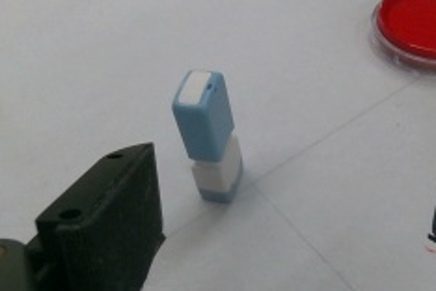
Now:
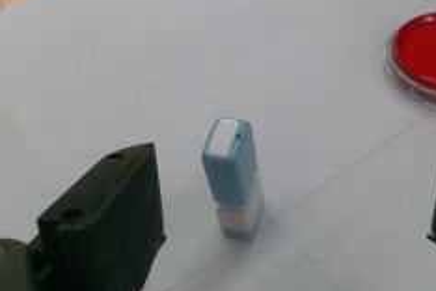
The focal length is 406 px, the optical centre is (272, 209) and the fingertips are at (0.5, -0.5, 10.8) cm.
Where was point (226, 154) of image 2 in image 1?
[197, 103]
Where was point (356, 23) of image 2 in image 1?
out of view
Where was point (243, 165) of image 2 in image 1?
[215, 116]
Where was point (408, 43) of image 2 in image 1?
[393, 13]
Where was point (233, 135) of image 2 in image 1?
[204, 84]
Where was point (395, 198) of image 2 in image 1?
[378, 162]
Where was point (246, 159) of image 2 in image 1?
[219, 112]
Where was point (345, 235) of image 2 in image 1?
[325, 198]
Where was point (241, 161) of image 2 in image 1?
[212, 112]
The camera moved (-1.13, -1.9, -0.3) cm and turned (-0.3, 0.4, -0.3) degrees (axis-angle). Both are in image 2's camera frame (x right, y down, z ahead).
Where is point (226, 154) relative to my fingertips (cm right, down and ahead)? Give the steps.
In image 1: (197, 103)
Lens distortion: small
Without the rotation = (197, 103) rotated by (0.3, -0.4, 0.3) degrees = (195, 100)
Disparity in y = 100 - 154 = -54 px
Pixels from centre = 100 - 209 = -109 px
Depth = (focal length × move down - pixels from centre × move ahead) / disparity = (406 × (-1.9) - (-109) × (-0.3)) / (-54) = (-771.4 - 32.7) / (-54) = -804.1 / (-54) = 14.9 cm
Right of the camera = (x - centre x) × depth / focal length = (226 - 272) × 14.9 / 406 = -1.7 cm
Down from the camera = (y - centre y) × depth / focal length = (154 - 209) × 14.9 / 406 = -2.0 cm
Offset = (right, down, depth) - fingertips = (-1.7, -2.0, 14.9) - (0.5, -0.5, 10.8) = (-2.2, -1.5, 4.1) cm
Is that point where the fingertips would close? no
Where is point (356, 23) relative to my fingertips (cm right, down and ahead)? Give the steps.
In image 1: out of view, so can't triangulate
Estimated depth ≈ 28.4 cm
Right of the camera ≈ 6.0 cm
Down from the camera ≈ -13.1 cm
Offset = (right, down, depth) - fingertips = (6.0, -13.1, 28.4) - (0.5, -0.5, 10.8) = (5.5, -12.6, 17.6) cm
Is that point where the fingertips would close? no
